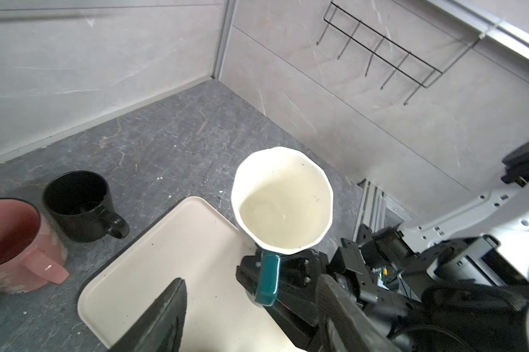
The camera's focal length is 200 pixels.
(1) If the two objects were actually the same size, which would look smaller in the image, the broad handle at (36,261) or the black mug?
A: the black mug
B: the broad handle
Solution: A
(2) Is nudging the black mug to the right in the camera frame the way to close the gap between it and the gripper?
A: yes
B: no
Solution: A
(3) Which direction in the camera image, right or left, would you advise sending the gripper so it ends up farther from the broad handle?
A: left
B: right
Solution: B
